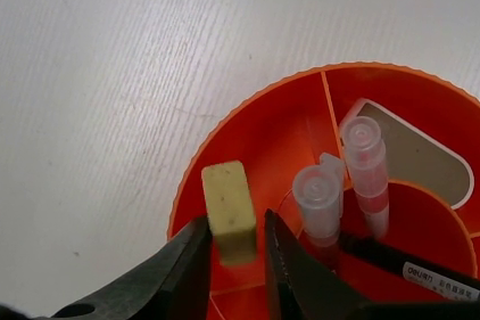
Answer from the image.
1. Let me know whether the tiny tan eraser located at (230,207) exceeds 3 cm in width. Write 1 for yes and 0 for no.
0
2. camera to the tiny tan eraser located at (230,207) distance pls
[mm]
The depth is 132 mm.
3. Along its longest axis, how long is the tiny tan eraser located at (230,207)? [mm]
33 mm.
